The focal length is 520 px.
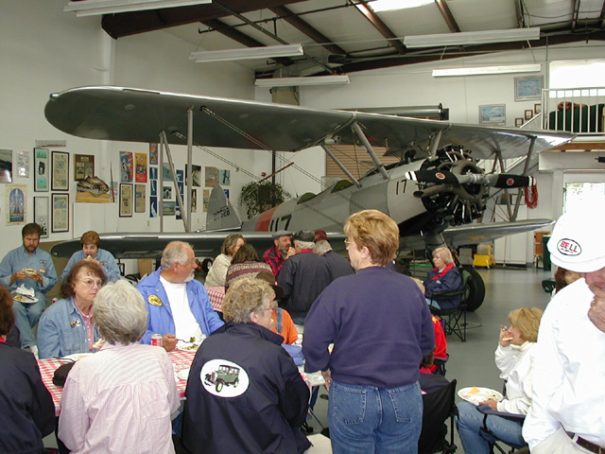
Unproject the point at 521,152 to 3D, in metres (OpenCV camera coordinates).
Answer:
(3.94, -1.34, 9.33)

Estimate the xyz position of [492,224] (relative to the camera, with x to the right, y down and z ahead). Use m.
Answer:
(3.03, -0.04, 8.24)

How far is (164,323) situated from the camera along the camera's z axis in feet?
9.68

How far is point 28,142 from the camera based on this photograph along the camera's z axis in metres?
8.21

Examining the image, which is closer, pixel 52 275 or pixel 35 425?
pixel 35 425

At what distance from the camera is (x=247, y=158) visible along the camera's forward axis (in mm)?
15367

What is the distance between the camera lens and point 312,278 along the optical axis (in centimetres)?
437

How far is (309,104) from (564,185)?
7.58 metres

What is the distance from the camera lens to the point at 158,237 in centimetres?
597

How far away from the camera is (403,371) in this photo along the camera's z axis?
194cm

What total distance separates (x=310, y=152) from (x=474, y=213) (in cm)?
940

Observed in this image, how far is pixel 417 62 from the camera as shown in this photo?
48.1 feet

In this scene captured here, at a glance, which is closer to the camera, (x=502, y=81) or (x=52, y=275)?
(x=52, y=275)

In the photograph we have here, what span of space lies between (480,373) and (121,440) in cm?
371

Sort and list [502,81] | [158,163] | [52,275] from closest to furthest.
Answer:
[52,275] → [158,163] → [502,81]

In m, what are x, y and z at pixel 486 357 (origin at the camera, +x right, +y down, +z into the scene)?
(1.84, 1.31, 5.18)

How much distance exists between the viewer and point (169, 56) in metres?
11.9

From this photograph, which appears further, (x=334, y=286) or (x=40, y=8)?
(x=40, y=8)

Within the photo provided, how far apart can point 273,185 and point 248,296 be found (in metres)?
12.7

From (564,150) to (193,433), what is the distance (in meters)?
11.7

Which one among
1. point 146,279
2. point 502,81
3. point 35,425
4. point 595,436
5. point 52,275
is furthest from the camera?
point 502,81

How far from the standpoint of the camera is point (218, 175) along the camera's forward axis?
13727 mm

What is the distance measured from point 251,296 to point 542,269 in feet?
43.8
